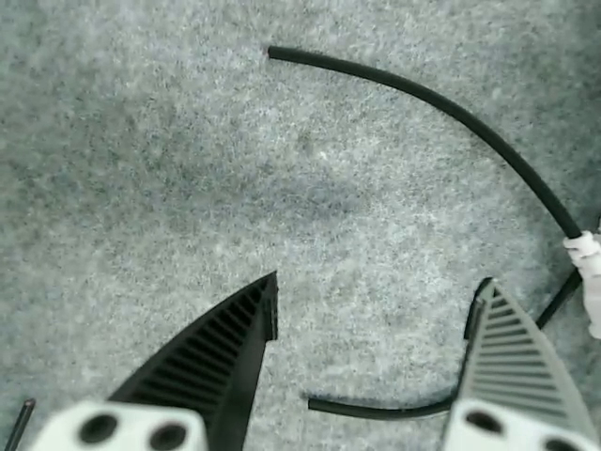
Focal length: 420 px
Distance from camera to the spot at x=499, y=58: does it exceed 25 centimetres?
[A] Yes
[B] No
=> [B] No
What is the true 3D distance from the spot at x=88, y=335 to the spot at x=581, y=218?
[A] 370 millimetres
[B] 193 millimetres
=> [B] 193 millimetres
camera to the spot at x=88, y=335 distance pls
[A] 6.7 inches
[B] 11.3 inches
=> [A] 6.7 inches
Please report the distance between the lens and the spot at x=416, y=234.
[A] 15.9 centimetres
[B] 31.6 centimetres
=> [A] 15.9 centimetres
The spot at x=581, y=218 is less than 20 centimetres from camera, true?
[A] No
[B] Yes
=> [B] Yes
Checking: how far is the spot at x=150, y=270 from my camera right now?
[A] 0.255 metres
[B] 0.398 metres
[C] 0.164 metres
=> [C] 0.164 metres
